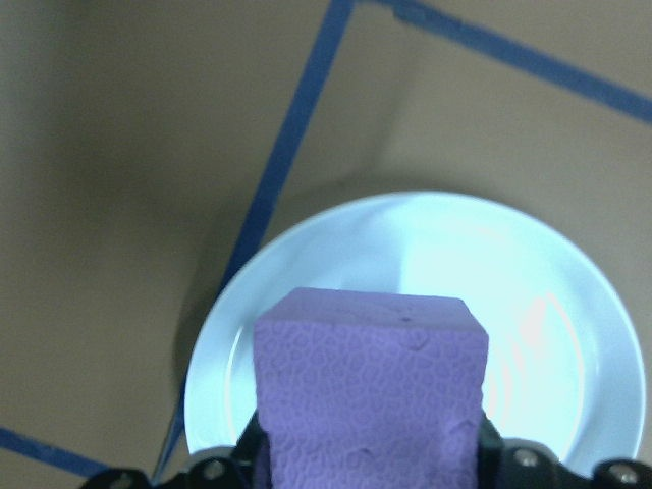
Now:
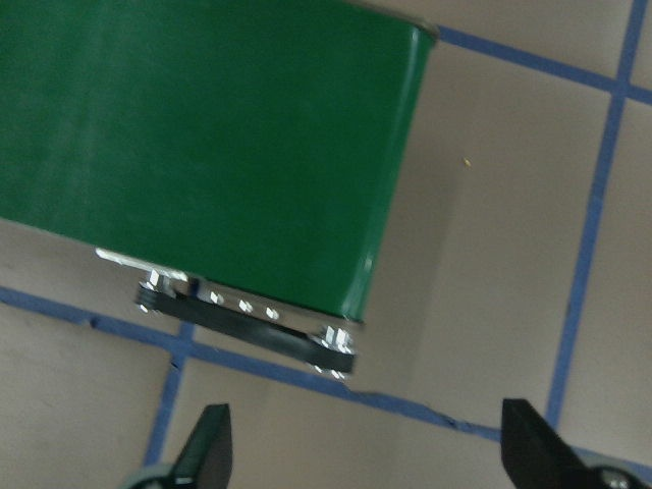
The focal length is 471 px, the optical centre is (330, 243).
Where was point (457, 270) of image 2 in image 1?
out of view
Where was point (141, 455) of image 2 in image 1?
out of view
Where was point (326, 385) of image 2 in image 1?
out of view
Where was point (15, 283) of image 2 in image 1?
out of view
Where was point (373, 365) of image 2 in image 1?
out of view
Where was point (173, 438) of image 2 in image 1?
out of view
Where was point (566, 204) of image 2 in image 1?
out of view
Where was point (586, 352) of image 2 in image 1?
out of view
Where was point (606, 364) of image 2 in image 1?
out of view
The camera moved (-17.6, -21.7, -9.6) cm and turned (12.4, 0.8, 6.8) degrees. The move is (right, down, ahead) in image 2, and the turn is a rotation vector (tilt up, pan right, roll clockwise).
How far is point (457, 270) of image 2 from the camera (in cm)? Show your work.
Match in image 1: out of view, so can't triangulate
Depth ≈ 31.6 cm
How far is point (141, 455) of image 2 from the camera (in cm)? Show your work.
Match in image 1: out of view, so can't triangulate
Depth ≈ 29.7 cm
